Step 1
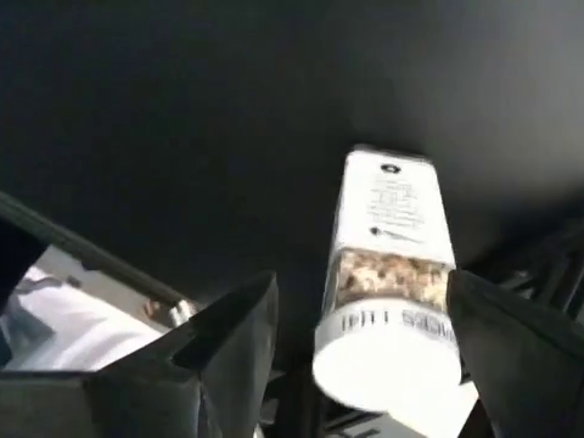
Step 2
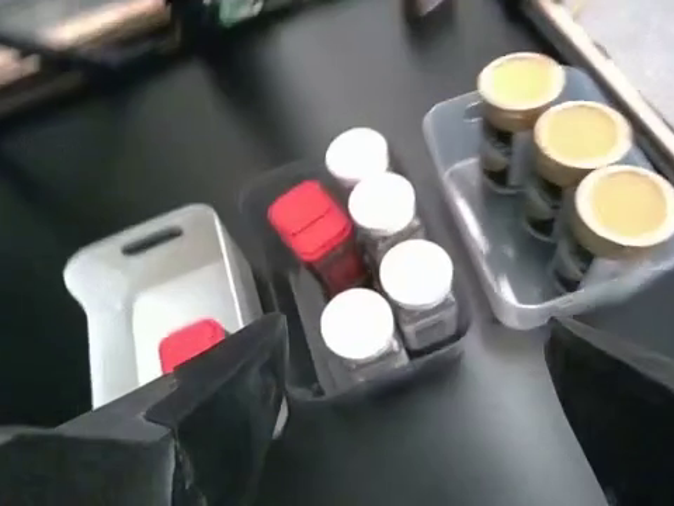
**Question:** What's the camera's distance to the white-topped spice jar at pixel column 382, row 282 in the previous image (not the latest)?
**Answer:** 130 mm

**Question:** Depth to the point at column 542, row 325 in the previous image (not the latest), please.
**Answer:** 70 mm

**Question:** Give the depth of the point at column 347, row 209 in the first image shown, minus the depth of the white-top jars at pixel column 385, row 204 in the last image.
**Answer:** -164 mm

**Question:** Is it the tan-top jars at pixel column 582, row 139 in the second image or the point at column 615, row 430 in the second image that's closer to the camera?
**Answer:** The point at column 615, row 430 in the second image

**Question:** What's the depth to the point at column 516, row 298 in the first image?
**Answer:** 84 mm

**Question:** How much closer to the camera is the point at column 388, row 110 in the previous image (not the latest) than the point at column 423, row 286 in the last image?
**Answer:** 111 mm

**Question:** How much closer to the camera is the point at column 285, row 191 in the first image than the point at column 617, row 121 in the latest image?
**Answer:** 87 mm

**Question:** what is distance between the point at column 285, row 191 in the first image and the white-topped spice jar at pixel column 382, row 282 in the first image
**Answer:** 99 mm

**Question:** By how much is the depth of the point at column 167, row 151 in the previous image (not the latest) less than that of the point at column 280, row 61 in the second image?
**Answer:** 396 mm

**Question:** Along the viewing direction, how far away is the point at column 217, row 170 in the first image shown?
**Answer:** 215 mm

